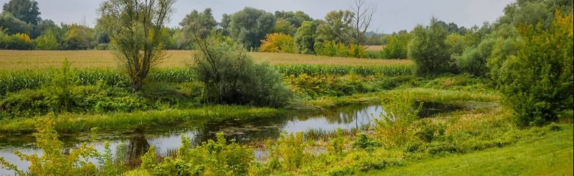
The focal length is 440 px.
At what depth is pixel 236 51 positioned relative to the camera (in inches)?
1073

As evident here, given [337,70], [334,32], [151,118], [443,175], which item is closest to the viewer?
[443,175]

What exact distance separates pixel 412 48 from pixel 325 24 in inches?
1260

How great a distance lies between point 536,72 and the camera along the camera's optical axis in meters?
14.4

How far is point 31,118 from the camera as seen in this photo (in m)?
21.4

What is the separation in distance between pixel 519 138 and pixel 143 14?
71.8 ft

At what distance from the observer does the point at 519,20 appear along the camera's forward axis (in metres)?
48.1

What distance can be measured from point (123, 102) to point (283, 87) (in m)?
9.55

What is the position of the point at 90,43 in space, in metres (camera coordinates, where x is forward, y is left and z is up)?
(76.25, 34.35, 7.73)

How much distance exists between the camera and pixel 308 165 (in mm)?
11469

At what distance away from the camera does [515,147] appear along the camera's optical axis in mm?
11383

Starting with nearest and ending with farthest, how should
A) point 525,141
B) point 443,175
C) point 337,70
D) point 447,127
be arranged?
point 443,175
point 525,141
point 447,127
point 337,70

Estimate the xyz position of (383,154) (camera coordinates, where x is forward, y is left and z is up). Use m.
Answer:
(11.78, -2.60, -1.80)

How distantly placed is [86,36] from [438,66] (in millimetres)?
58068

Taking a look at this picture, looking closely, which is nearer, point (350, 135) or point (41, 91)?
point (350, 135)

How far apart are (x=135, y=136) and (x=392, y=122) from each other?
11641 mm

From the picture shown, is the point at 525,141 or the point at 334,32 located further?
the point at 334,32

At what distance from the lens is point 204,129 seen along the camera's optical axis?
21.3m

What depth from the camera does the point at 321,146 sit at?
16.1 m

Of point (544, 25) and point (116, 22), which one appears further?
point (544, 25)

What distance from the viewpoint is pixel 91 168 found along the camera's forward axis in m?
10.8

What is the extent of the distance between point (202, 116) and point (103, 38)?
61.9 metres

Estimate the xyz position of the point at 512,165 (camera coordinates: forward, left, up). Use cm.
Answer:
(925, -478, -163)
